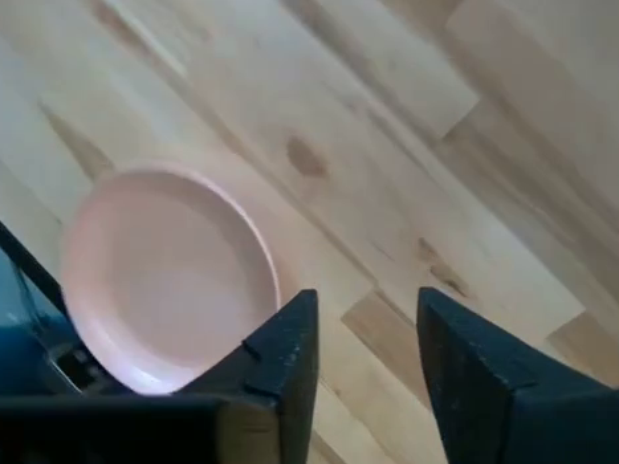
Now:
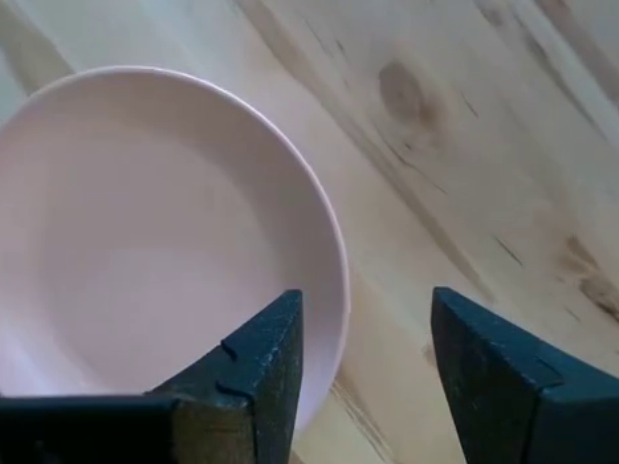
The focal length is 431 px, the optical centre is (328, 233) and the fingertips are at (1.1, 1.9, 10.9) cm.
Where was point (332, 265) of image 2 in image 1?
[266, 269]
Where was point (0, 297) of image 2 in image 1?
[91, 303]
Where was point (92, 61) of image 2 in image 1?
[120, 155]
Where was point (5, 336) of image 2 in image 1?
[98, 326]
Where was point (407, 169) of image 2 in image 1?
[313, 205]
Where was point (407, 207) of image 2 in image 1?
[316, 228]
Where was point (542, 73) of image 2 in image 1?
[383, 136]
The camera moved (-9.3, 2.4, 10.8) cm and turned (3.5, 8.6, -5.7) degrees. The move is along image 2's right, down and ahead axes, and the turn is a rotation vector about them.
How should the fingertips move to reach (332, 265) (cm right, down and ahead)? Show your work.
Match in image 1: (266, 269)
Lens distortion: small
Corrected for the turn = (266, 269) rotated by (-3.5, -8.6, 5.7) degrees = (193, 287)
Shift in x = 193 − 332 = -139 px
Pixels from centre = 193 − 328 = -135 px
Depth = (focal length × move right − pixels from centre × move ahead) / shift = (431 × (-9.3) − (-135) × 10.8) / (-139) = (-4008.3 − (-1458)) / (-139) = -2550.3 / (-139) = 18.3 cm
Right of the camera = (x − centre x) × depth / focal length = (332 − 328) × 18.3 / 431 = 0.2 cm
Down from the camera = (y − centre y) × depth / focal length = (265 − 233) × 18.3 / 431 = 1.4 cm
Offset = (right, down, depth) − fingertips = (0.2, 1.4, 18.3) − (1.1, 1.9, 10.9) = (-0.9, -0.5, 7.4) cm
Would the fingertips close on that exact spot? no
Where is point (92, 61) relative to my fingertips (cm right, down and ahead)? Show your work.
Match in image 1: (120, 155)
Lens distortion: small
Corrected for the turn = (120, 155) rotated by (-3.5, -8.6, 5.7) degrees = (45, 151)
Shift in y = 151 − 61 = 90 px
Pixels from centre = 151 − 233 = -82 px
Depth = (focal length × move down − pixels from centre × move ahead) / shift = (431 × 2.4 − (-82) × 10.8) / 90 = (1034.4 − (-885.6)) / 90 = 1920 / 90 = 21.3 cm
Right of the camera ≈ -11.9 cm
Down from the camera ≈ -8.6 cm
Offset = (right, down, depth) − fingertips = (-11.9, -8.6, 21.3) − (1.1, 1.9, 10.9) = (-13.0, -10.5, 10.4) cm
Would the fingertips close on that exact spot? no
